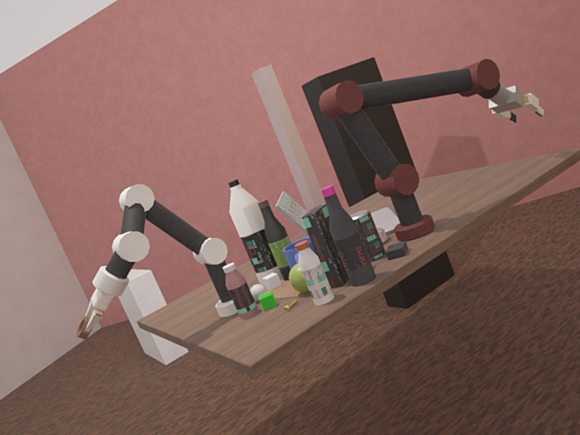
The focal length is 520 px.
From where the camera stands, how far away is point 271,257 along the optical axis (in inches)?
58.28

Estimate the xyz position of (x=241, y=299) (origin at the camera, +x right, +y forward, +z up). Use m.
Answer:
(-0.119, 1.261, -0.200)

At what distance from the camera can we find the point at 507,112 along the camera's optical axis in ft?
5.149

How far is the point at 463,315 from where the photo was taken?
2.276 meters

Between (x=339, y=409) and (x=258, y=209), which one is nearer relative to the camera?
(x=258, y=209)

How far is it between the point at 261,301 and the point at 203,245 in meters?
0.206

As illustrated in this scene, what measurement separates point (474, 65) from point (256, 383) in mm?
1729

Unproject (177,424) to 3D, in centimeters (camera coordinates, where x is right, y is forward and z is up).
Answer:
(-50.9, 236.2, -94.1)

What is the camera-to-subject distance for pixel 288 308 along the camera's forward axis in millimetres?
1193

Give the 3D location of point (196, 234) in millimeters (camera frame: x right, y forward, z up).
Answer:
(-236, 1315, -43)

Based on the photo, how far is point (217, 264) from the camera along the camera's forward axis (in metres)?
1.335

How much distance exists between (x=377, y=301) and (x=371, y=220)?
1625 millimetres

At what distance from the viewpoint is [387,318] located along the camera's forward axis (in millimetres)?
2570

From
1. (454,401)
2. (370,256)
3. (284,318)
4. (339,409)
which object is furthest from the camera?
(339,409)

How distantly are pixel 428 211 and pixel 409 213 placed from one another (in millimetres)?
251

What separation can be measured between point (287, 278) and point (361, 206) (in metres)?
0.759

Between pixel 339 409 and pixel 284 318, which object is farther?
pixel 339 409

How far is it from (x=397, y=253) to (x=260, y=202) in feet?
1.324

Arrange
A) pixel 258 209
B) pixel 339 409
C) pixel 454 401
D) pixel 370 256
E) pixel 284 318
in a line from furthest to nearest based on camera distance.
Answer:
pixel 339 409 > pixel 454 401 > pixel 258 209 > pixel 370 256 > pixel 284 318

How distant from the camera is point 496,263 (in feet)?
8.843

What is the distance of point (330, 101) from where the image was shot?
4.205 ft

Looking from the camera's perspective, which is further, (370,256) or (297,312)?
(370,256)

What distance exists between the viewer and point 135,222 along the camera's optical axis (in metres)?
1.202
